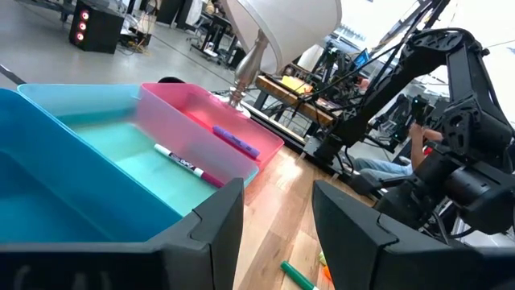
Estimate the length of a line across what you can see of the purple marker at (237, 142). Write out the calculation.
Actual size ≈ 11.7 cm
Edges: (213, 128), (258, 155)
Size in the image = √((258 - 213)² + (155 - 128)²) = 52 px
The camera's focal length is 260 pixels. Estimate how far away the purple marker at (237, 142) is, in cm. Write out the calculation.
Depth = focal length · actual size / size in the image = 260 · 11.7 / 52 = 58.5 cm
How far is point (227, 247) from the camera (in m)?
0.07
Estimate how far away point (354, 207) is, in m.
0.08
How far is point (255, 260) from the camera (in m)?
0.32
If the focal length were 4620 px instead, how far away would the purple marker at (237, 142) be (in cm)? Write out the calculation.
Depth = focal length · actual size / size in the image = 4620 · 11.7 / 52 = 1039.5 cm
